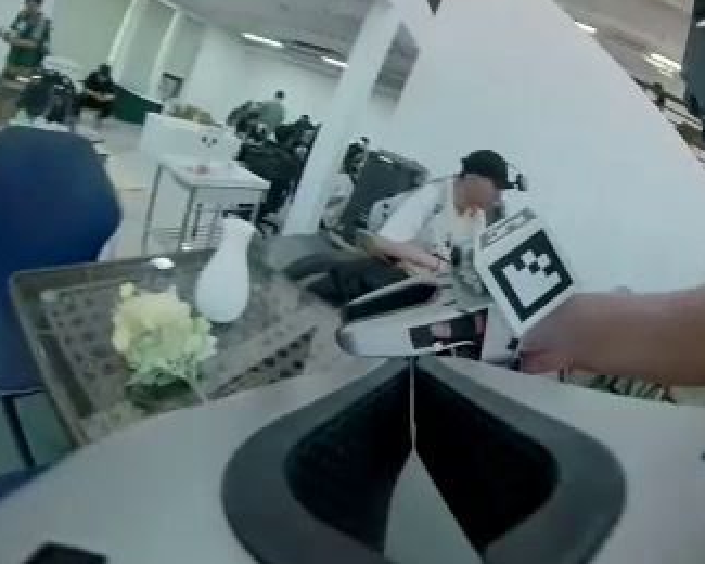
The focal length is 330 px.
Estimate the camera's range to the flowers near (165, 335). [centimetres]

49.4

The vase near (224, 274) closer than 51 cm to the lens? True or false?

False

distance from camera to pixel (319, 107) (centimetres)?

535.9

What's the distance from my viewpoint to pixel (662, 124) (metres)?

2.160

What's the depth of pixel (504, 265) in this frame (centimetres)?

22.0

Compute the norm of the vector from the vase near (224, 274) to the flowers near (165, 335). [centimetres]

19.5

